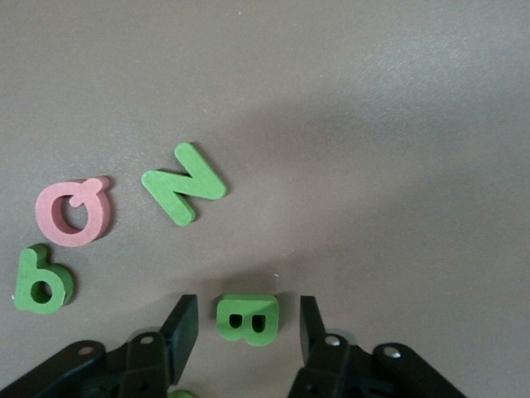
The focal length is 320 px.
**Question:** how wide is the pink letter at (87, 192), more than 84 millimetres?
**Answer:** No

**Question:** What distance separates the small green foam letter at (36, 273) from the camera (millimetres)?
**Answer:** ~157 millimetres

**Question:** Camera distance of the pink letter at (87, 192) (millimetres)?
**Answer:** ~151 millimetres

